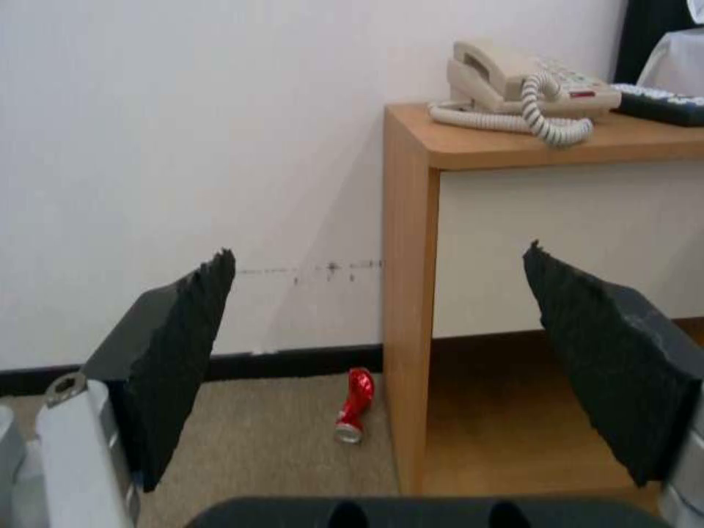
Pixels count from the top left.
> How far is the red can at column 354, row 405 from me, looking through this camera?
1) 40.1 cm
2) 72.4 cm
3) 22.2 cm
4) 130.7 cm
2)
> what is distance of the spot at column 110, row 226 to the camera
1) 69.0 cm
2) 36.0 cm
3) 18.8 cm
1)
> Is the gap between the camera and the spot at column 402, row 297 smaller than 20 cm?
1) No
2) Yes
1)
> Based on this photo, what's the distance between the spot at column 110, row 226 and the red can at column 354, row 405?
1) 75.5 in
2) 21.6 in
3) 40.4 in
2)
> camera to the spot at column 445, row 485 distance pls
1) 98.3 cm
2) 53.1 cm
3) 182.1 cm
2)
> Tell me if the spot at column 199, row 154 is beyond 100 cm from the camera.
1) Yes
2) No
2)
